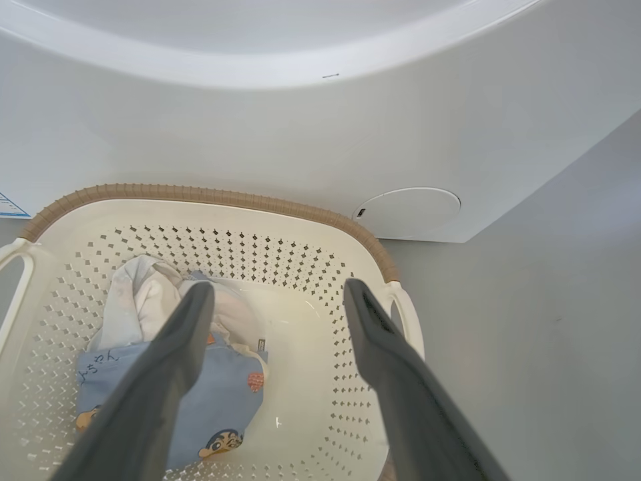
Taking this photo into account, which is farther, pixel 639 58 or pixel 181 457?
pixel 181 457

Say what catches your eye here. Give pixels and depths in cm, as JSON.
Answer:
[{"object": "clothes", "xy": [221, 395], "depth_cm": 27.2}, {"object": "round hatch", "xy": [409, 210], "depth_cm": 34.0}, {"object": "basket", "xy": [195, 194], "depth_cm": 25.5}, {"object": "washing machine", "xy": [262, 133], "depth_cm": 22.5}]

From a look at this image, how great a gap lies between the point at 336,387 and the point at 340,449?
0.054 m

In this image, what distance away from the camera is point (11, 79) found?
16.5 centimetres

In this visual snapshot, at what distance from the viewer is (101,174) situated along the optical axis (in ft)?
0.835

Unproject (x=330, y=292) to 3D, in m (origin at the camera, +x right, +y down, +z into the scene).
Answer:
(0.010, 0.053, 0.339)

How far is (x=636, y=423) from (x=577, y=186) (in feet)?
1.058

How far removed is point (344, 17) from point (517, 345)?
1.263ft

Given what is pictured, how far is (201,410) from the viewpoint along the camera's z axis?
0.264 metres

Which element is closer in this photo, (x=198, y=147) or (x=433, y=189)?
(x=198, y=147)

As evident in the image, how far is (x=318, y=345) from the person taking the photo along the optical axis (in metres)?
0.356

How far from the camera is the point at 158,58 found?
0.178 metres

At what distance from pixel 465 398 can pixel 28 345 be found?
39.6 centimetres

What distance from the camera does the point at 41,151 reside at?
224 millimetres

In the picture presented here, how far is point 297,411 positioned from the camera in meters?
0.325

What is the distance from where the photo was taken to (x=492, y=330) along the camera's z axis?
0.393 meters

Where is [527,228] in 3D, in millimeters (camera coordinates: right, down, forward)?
(281, -17, 468)

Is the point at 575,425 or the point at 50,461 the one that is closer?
the point at 50,461
